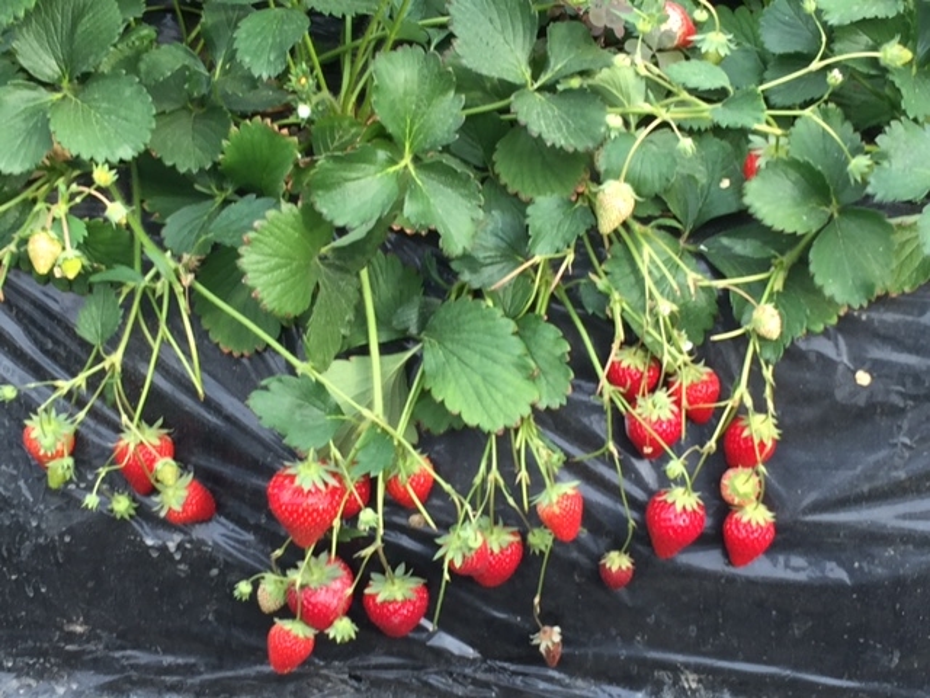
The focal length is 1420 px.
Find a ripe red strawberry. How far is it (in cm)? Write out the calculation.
Position in the image: (305, 500)
Edge pixels: (302, 547), (308, 461)
Apparent size = √((308 − 302)² + (547 − 461)²) = 86 px
Physical size ≈ 4.3 cm
Distance = focal length × physical size ÷ apparent size = 1420 × 4.3 ÷ 86 = 71.0 cm
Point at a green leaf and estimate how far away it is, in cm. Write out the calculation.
Position in the image: (478, 365)
Edge pixels: (442, 304), (513, 425)
Apparent size = √((513 − 442)² + (425 − 304)²) = 140 px
Physical size ≈ 7.0 cm
Distance = focal length × physical size ÷ apparent size = 1420 × 7.0 ÷ 140 = 71.0 cm
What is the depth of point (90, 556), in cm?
81.9
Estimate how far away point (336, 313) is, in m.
0.703
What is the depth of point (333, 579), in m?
0.743
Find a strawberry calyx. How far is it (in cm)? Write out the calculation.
Position in the image: (394, 585)
Edge pixels: (365, 589), (425, 580)
Apparent size = √((425 − 365)² + (589 − 580)²) = 61 px
Physical size ≈ 3.2 cm
Distance = focal length × physical size ÷ apparent size = 1420 × 3.2 ÷ 61 = 74.5 cm
